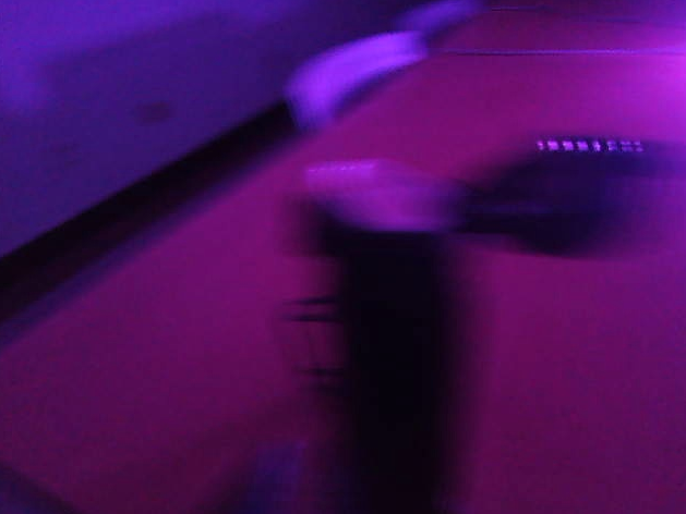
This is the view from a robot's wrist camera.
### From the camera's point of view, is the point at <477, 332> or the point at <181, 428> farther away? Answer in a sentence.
Looking at the point at <181, 428> and the point at <477, 332>, the one further back is the point at <477, 332>.

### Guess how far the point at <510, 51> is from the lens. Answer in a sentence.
From the lens, the point at <510, 51> is about 124.2 cm away.

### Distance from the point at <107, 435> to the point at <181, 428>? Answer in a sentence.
The point at <181, 428> and the point at <107, 435> are 5.3 cm apart.

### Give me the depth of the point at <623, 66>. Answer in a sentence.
Relative to the camera, the point at <623, 66> sits at a depth of 107.3 cm.

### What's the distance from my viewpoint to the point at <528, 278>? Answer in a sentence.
The point at <528, 278> has a depth from the camera of 48.2 cm.

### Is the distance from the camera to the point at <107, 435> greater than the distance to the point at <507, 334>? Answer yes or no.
No

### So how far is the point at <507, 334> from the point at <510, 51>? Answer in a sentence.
distance from the point at <507, 334> to the point at <510, 51> is roughly 104.5 cm

